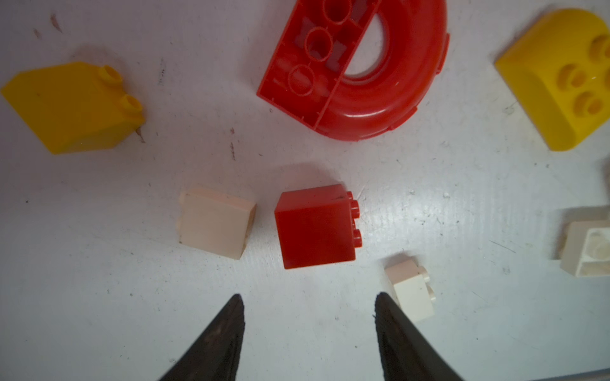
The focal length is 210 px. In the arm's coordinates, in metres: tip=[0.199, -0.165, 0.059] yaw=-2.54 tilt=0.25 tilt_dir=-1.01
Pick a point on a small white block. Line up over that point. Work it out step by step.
Small white block: pixel (412, 291)
Going straight down, the gripper lands at: (305, 250)
Offset right in the picture ≈ 0.067 m
Offset up in the picture ≈ -0.019 m
Picture right, in the arm's axes = (cos(yaw), sin(yaw)) = (cos(-2.54), sin(-2.54)) = (-0.824, -0.566)
Picture up, in the arm's axes = (-sin(yaw), cos(yaw)) = (0.566, -0.824)
Move = offset right · picture right + offset up · picture up = 0.067 · (-0.824, -0.566) + (-0.019) · (0.566, -0.824) = (-0.066, -0.022) m
New position = tip + move = (0.199, -0.165) + (-0.066, -0.022) = (0.133, -0.187) m
Distance to move = √((-0.066)² + (-0.022)²) = 0.070 m
Lined up already (within 0.02 m)? 0.070 ≥ 0.02, so no
